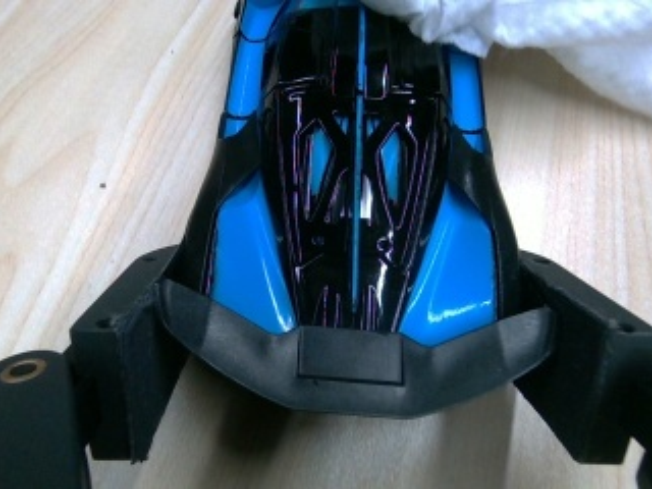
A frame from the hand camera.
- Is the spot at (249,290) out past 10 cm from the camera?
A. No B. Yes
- A
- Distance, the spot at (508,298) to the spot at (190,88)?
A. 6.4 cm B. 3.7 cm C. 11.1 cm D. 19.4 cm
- C
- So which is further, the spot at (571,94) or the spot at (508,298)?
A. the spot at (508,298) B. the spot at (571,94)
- B
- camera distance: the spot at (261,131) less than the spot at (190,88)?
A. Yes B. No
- A
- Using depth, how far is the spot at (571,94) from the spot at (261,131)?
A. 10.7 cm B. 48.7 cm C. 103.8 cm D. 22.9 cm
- A
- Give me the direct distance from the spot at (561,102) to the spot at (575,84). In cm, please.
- 1.0 cm
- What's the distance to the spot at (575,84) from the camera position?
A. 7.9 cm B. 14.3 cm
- B
